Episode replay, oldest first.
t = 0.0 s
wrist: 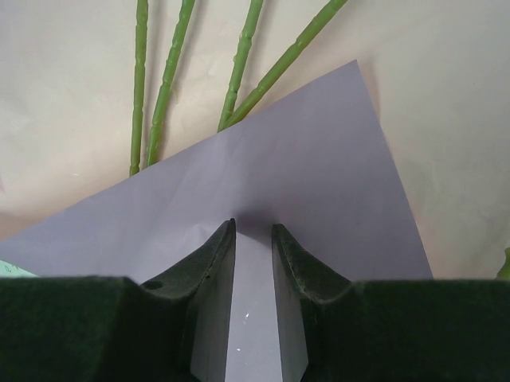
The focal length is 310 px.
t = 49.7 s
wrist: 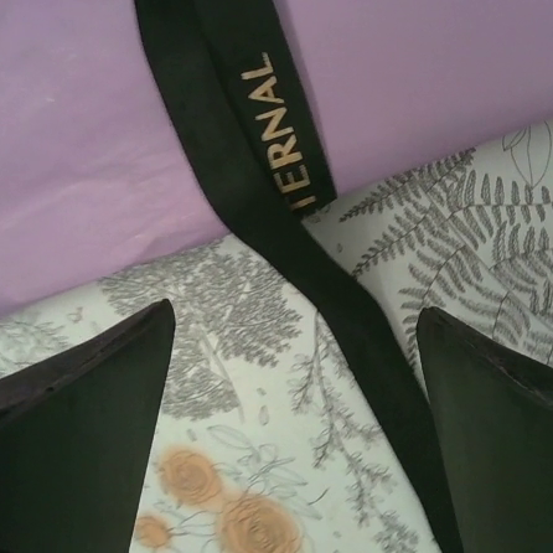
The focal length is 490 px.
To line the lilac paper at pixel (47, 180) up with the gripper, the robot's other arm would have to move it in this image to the right.
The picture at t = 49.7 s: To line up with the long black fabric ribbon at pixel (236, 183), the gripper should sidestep left.
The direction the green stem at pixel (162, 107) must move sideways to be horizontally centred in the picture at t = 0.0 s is right.
